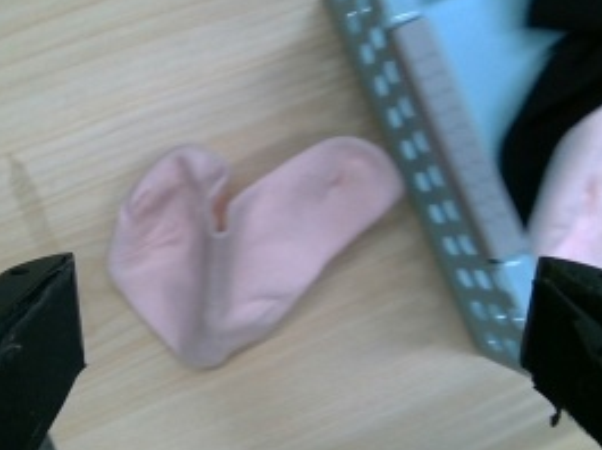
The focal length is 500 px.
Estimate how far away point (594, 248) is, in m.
0.22
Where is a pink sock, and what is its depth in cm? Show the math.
Position in the image: (212, 280)
Edge pixels: (145, 318), (309, 147)
Span in the image = √((309 - 145)² + (318 - 147)²) = 237 px
True span ≈ 10.9 cm
Depth = focal length · true span / span in the image = 500 · 10.9 / 237 = 23.0 cm
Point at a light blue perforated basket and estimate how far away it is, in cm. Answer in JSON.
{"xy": [446, 73], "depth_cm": 15.0}
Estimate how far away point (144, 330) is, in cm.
22.5
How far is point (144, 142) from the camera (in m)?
0.23
